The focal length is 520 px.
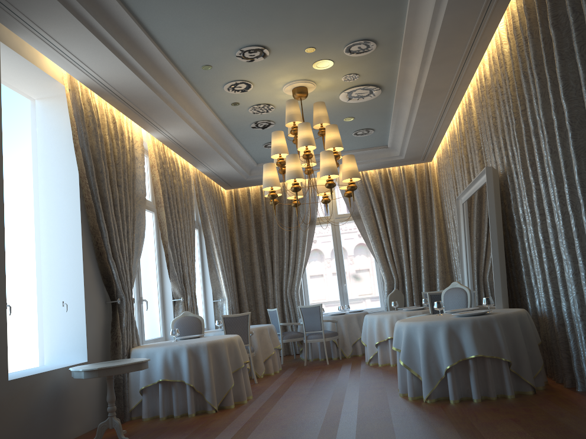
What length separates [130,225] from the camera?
23.7ft

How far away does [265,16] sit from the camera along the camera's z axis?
580 cm

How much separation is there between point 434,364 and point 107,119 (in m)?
5.19

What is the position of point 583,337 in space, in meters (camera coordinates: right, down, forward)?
(2.70, 1.10, 4.87)

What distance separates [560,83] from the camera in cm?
464

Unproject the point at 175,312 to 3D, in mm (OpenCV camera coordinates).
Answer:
(-1999, 1588, 8907)

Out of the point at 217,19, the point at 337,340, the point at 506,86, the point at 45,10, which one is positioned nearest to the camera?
the point at 45,10

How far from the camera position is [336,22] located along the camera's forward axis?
6087mm

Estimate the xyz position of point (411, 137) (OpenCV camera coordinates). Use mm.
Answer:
(2280, -1573, 10111)

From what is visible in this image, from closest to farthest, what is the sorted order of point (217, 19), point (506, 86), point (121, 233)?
point (217, 19) < point (506, 86) < point (121, 233)

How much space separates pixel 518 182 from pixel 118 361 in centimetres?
513

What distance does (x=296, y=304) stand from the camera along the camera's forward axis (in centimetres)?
1201

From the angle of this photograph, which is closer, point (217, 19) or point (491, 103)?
point (217, 19)

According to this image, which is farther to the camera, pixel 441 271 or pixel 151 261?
pixel 441 271

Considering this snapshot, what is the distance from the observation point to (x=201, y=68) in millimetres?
6874

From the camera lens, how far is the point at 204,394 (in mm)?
6240

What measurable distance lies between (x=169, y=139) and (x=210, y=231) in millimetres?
2855

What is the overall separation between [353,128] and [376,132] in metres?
0.65

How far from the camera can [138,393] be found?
6374mm

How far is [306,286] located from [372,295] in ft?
21.9

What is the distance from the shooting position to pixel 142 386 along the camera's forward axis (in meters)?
6.19

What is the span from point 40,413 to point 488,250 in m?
5.66

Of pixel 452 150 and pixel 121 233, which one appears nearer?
pixel 121 233
